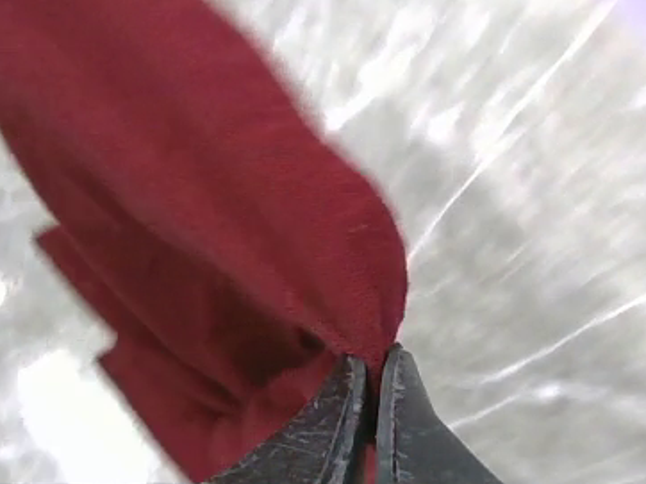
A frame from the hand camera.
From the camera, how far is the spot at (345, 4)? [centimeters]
Around 60.0 cm
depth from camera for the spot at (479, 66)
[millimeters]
Around 577 mm
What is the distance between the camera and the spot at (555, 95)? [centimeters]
Around 56.5 cm
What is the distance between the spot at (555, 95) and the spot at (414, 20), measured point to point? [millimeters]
Around 134 mm
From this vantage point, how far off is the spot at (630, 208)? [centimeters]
Around 53.2 cm
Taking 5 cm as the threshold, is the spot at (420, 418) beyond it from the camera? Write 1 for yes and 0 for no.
1
